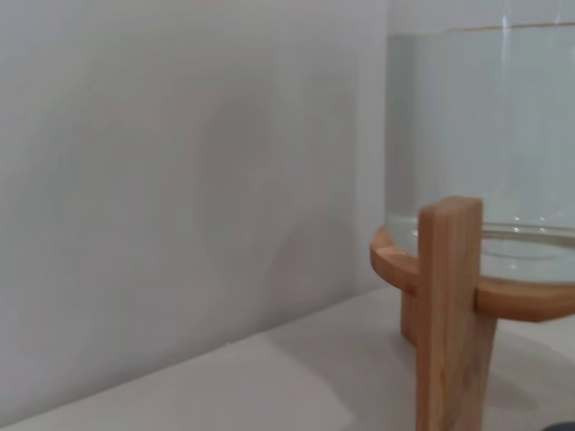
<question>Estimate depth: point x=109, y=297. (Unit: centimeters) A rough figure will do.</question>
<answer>Maybe 36cm.</answer>
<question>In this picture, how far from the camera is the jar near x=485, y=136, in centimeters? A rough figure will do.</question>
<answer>Roughly 26cm.</answer>
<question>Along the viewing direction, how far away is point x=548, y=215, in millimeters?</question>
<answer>Close to 261mm.</answer>
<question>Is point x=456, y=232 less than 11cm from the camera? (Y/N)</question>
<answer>N</answer>
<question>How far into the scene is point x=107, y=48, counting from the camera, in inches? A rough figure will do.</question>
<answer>13in.</answer>
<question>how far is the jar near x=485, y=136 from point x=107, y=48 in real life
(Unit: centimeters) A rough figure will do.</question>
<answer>Approximately 22cm.</answer>
